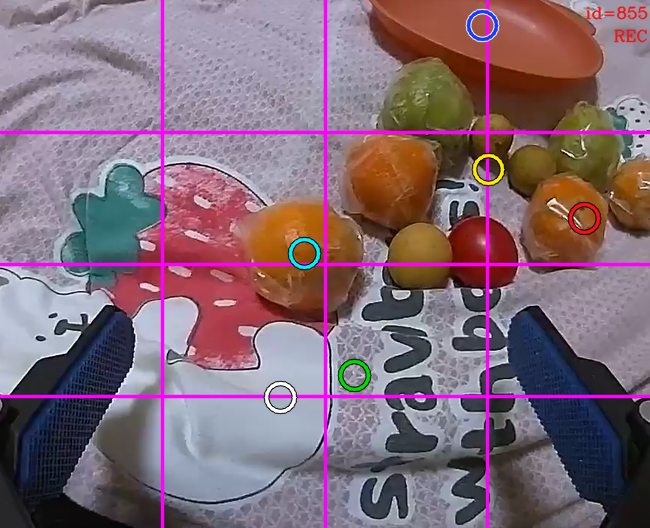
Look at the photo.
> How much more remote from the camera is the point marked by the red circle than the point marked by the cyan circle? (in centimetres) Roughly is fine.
3
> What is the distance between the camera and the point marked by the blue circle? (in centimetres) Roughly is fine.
27
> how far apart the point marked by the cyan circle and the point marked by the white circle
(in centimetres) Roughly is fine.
5
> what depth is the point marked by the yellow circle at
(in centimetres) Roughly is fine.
22
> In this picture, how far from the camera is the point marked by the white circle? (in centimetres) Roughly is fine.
14
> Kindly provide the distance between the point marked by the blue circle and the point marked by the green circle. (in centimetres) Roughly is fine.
25
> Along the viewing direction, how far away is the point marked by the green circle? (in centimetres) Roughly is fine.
15
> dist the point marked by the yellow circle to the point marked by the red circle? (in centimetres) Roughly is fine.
6
